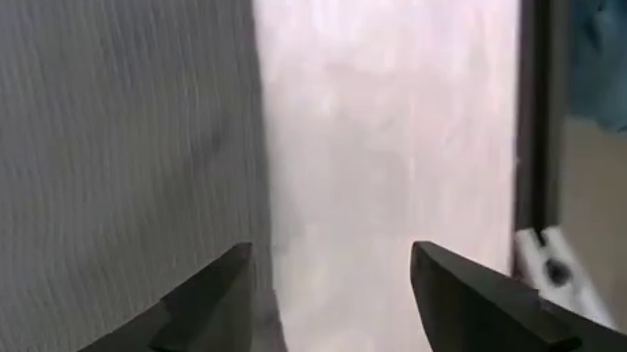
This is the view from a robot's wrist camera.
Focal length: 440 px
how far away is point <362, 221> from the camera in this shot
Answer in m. ~0.165 meters
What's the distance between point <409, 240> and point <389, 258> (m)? ~0.010 meters
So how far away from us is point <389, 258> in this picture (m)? ~0.168 meters
